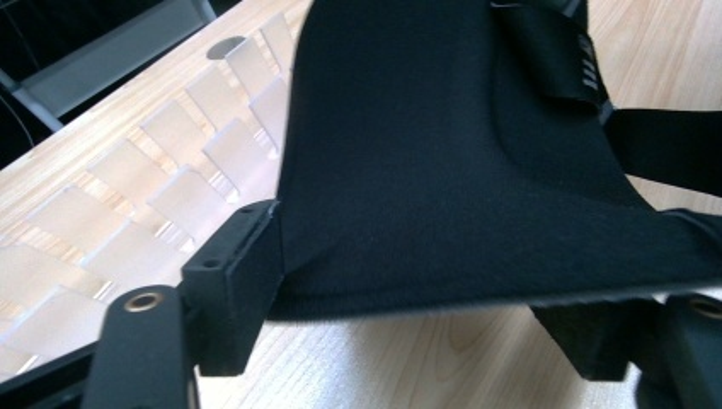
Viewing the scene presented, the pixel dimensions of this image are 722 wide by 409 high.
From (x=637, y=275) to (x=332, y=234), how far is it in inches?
3.89

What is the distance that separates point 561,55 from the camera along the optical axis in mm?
170

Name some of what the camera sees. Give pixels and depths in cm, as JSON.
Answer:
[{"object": "black strap", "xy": [559, 55], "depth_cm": 17.0}]

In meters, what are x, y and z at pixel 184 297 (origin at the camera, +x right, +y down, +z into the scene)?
(-0.036, 0.019, 0.074)

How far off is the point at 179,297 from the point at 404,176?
10.8 centimetres

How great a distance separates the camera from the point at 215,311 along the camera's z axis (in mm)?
75

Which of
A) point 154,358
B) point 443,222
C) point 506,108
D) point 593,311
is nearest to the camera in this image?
point 154,358

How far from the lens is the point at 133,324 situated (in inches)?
2.53

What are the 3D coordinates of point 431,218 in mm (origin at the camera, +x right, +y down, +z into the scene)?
(24, 5, 129)

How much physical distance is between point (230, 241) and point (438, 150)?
106 millimetres

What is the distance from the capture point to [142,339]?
61 mm

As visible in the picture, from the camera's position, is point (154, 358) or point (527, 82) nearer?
point (154, 358)

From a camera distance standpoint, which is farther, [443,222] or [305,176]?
[305,176]

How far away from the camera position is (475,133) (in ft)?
0.526

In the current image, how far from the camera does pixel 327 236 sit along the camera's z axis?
146 mm

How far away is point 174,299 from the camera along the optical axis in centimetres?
7.1

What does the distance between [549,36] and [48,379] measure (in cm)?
21.1

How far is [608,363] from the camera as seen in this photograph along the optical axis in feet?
0.273
